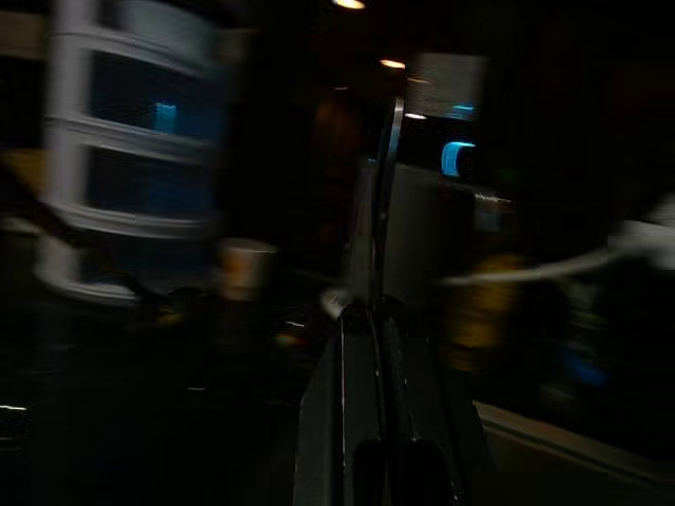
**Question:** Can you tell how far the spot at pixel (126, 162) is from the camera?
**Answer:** About 53.9cm from the camera.

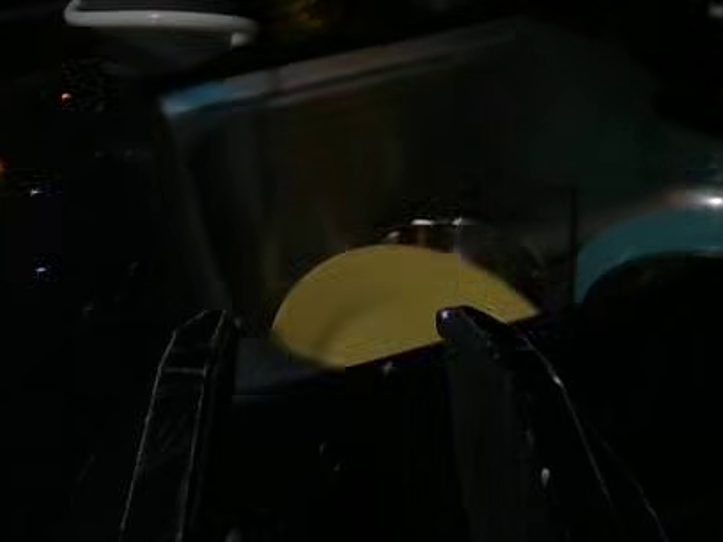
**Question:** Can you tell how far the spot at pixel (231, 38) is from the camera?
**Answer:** About 49.5cm from the camera.

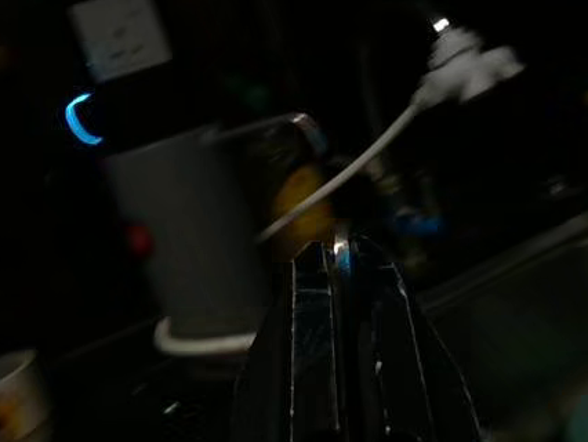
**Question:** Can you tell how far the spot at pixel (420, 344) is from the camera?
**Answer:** About 7.7cm from the camera.

